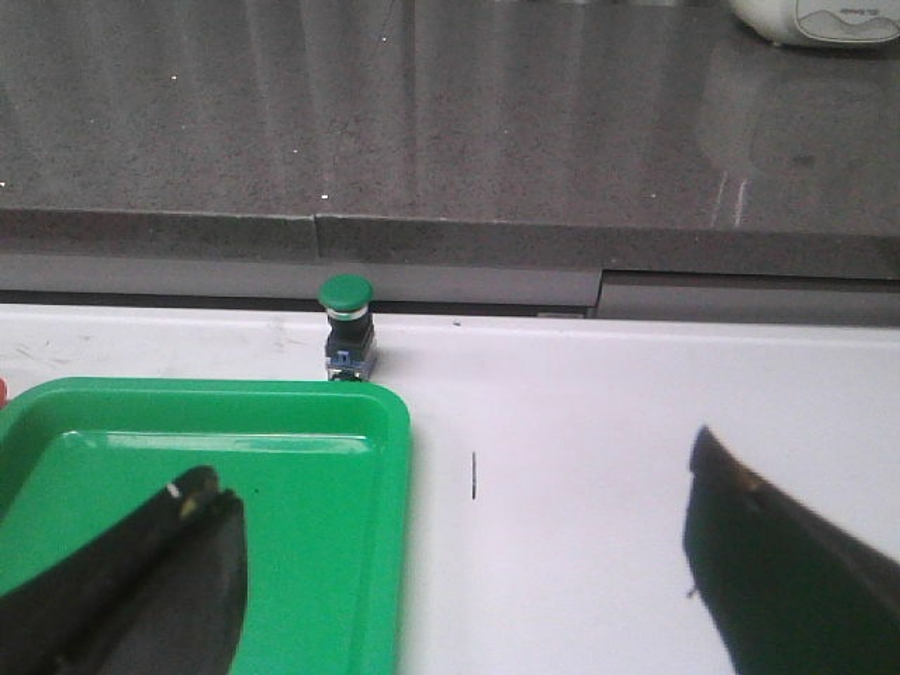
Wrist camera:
Seen from the wrist camera, the green button is offset from the fingertips by 0.08m to the left.
The along-axis distance from the fingertips to the green button works out to 0.36m.
